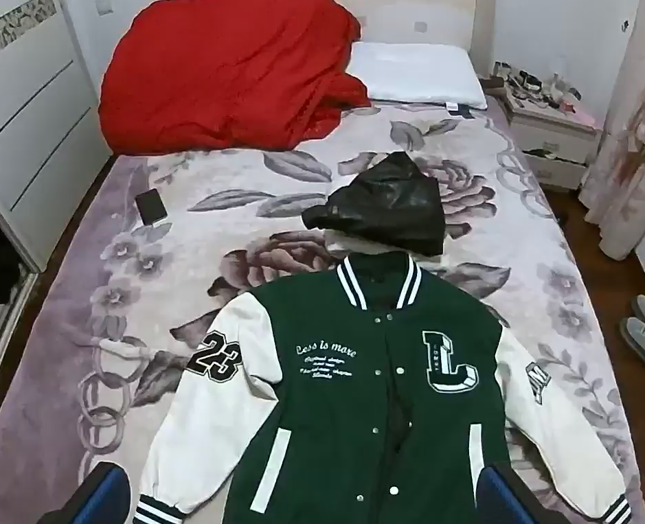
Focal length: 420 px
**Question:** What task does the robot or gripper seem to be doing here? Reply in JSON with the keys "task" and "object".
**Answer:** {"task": "handling clothing laid out on a bed, possibly to fold it", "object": "green and white jacket"}

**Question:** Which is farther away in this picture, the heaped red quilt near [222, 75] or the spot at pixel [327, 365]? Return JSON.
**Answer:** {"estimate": "heaped red quilt near [222, 75]"}

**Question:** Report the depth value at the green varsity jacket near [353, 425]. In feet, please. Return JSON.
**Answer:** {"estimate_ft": 2.7}

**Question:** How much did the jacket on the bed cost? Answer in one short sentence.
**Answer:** I can't tell the jacket's price from the photo.

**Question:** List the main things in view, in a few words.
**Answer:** Bed, jacket, red quilt, white pillow, black item, small dark device, nightstand, curtain

